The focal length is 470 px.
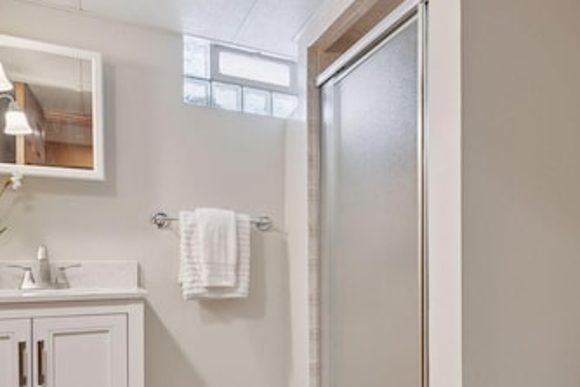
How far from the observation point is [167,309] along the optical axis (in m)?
2.22

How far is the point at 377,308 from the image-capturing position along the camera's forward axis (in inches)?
64.7

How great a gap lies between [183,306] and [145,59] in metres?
1.11

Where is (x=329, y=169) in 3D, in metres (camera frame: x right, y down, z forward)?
(0.19, -0.10, 2.09)

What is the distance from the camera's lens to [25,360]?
5.17 ft

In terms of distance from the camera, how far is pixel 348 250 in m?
1.90

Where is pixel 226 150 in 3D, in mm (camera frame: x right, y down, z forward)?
(-272, -192, 2395)

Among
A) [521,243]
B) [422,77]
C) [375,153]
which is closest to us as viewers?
[521,243]

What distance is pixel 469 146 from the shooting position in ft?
3.82

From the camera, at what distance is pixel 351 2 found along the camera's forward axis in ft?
6.01

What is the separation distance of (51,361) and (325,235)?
1088mm

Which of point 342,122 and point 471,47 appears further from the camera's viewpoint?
point 342,122

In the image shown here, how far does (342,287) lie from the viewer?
6.32ft

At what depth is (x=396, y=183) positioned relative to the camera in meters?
1.57

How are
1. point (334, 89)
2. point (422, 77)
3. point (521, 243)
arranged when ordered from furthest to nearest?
point (334, 89), point (422, 77), point (521, 243)

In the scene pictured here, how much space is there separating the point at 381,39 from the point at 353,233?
723 mm

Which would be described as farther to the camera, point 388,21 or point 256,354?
point 256,354

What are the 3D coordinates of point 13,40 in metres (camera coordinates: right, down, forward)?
(-1.00, -0.55, 2.12)

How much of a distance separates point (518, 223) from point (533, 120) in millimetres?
307

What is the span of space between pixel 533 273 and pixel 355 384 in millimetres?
897

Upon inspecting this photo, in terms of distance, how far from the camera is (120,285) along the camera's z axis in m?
2.13

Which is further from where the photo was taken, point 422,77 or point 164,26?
point 164,26

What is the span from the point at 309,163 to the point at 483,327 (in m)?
1.22
